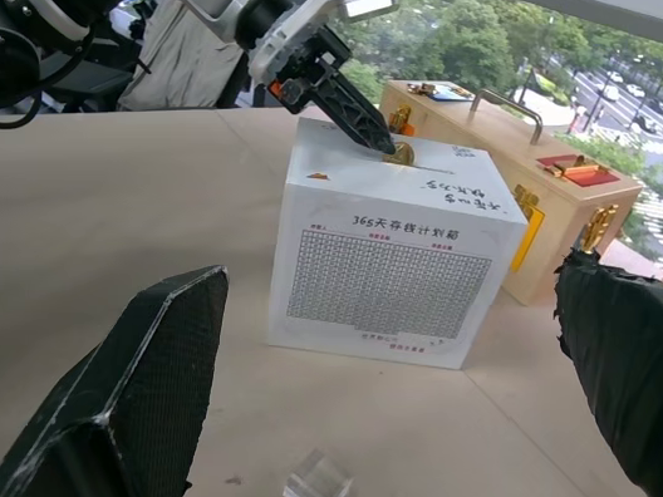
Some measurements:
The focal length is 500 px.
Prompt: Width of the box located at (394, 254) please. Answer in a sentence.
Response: The breadth of the box located at (394, 254) is about 16.3 cm.

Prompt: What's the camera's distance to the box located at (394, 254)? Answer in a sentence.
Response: From the lens, the box located at (394, 254) is about 34.9 cm away.

